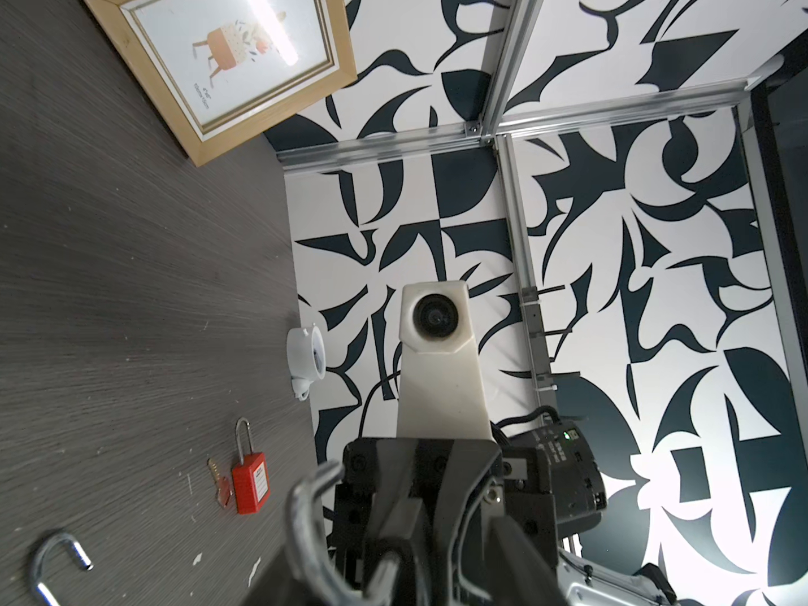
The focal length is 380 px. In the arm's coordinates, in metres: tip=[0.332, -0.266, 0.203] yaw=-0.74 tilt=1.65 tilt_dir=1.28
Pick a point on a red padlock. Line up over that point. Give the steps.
Red padlock: pixel (250, 474)
Spot straight below the gripper: (397, 543)
Offset right in the picture ≈ 0.065 m (measured in the arm's xy plane; from this camera angle, the point appears left of the landing spot)
Offset up in the picture ≈ 0.289 m
Picture right, in the arm's axes = (cos(yaw), sin(yaw)) = (cos(-0.74), sin(-0.74)) = (0.738, -0.674)
Picture up, in the arm's axes = (-sin(yaw), cos(yaw)) = (0.674, 0.738)
Move = offset right · picture right + offset up · picture up = 0.065 · (0.738, -0.674) + 0.289 · (0.674, 0.738) = (0.243, 0.169) m
Goal = tip + move = (0.332, -0.266) + (0.243, 0.169) = (0.575, -0.097) m
Distance to move = √(0.243² + 0.169²) = 0.296 m
Already lined up (within 0.02 m)? 0.296 ≥ 0.02, so no
